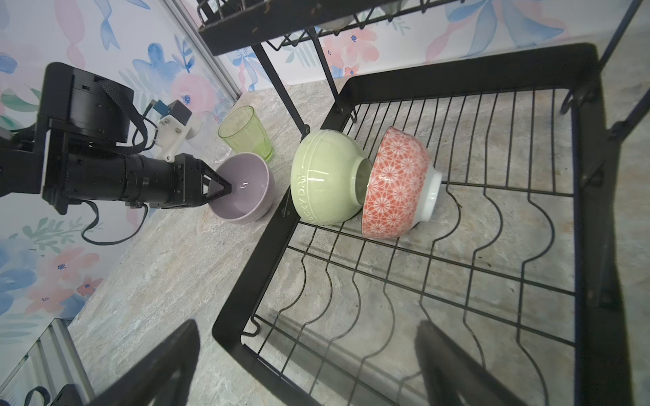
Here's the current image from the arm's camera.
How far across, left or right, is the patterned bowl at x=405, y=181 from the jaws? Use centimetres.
right 8.7cm
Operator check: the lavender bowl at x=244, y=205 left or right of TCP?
left
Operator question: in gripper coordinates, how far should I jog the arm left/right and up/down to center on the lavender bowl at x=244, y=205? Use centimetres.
left 10.6cm / down 9.7cm
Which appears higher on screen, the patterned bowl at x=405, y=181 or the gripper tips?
the patterned bowl at x=405, y=181
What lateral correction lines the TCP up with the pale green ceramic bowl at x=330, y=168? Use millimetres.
right 27mm
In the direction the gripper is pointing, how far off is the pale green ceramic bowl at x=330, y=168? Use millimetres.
166mm
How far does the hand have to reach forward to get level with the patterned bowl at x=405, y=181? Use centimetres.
12.1cm
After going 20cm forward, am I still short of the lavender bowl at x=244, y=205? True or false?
true
